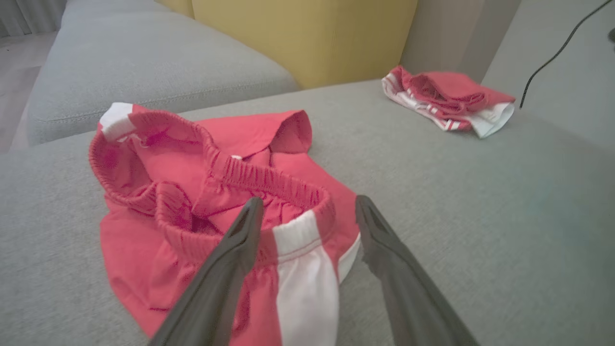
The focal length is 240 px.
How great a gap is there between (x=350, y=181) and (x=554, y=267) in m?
0.185

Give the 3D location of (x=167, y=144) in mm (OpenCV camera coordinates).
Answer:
(-108, -30, 179)

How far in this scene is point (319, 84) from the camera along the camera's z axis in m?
0.626

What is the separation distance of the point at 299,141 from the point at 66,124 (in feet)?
1.372

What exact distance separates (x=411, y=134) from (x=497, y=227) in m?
0.144

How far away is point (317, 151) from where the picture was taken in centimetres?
25.2

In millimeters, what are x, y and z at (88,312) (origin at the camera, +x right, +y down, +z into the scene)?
(-123, 73, 125)

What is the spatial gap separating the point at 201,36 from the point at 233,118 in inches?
26.48

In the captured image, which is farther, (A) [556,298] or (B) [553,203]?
(B) [553,203]

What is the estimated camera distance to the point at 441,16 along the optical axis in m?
0.607

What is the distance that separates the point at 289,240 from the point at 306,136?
0.530 feet

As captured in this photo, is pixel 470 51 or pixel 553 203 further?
pixel 470 51

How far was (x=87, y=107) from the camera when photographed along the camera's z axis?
0.388 meters

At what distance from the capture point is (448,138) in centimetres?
30.1

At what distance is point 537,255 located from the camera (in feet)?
0.622

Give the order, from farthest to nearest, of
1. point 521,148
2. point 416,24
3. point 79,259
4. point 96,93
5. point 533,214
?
point 416,24, point 96,93, point 521,148, point 533,214, point 79,259

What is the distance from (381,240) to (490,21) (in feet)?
2.677

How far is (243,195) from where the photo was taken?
0.489 ft

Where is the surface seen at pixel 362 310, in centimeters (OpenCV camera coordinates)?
(3.4, 7.8, 14.2)

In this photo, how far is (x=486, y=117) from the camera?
33.6 cm

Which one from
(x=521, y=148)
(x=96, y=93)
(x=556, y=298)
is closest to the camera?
(x=556, y=298)

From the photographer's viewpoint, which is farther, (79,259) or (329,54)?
(329,54)

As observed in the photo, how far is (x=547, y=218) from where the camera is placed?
22.2 cm
